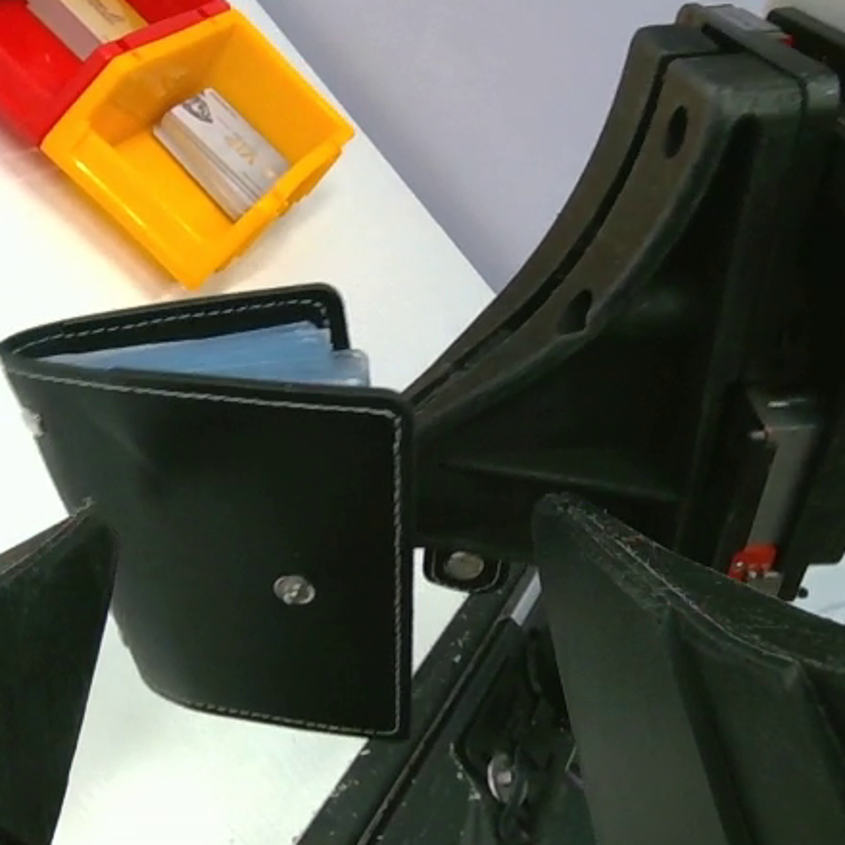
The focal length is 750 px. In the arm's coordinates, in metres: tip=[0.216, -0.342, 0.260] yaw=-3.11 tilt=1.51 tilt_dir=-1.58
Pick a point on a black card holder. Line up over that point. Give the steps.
Black card holder: pixel (252, 500)
Where the gripper would land: (326, 513)
Offset right in the picture ~ -0.014 m
Offset up in the picture ~ 0.000 m
Picture right, in the arm's axes = (cos(yaw), sin(yaw)) = (cos(-3.11), sin(-3.11)) = (-1.000, -0.032)
Picture up, in the arm's axes = (-sin(yaw), cos(yaw)) = (0.032, -1.000)
Move = offset right * picture right + offset up * picture up = -0.014 * (-1.000, -0.032) + 0.000 * (0.032, -1.000) = (0.014, 0.000) m
Goal = tip + move = (0.216, -0.342) + (0.014, 0.000) = (0.230, -0.342) m
Distance to move = sqrt(0.014**2 + 0.000**2) = 0.014 m
Already lined up (within 0.02 m)? 0.014 < 0.02, so yes
